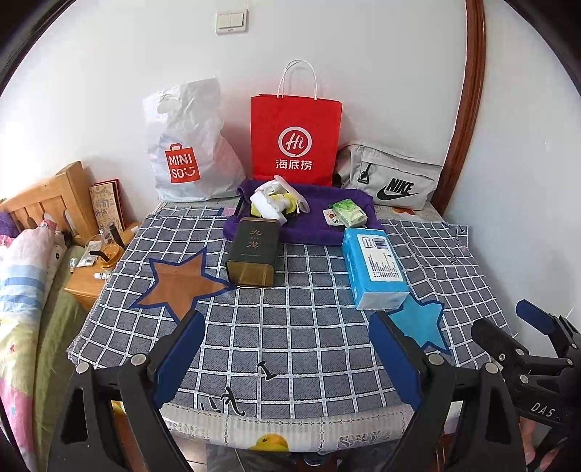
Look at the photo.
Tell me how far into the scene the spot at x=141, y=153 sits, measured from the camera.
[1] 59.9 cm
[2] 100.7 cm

1

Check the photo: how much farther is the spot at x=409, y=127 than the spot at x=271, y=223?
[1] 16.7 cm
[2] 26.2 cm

1

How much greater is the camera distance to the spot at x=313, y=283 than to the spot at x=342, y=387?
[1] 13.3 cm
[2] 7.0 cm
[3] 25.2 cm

1

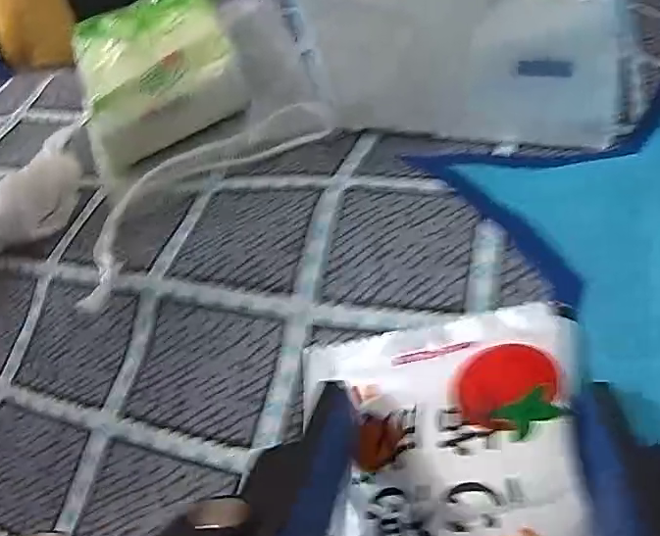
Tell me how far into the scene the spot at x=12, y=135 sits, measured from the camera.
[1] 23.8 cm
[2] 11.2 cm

1

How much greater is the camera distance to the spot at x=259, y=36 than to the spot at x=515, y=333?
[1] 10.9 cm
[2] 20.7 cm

1

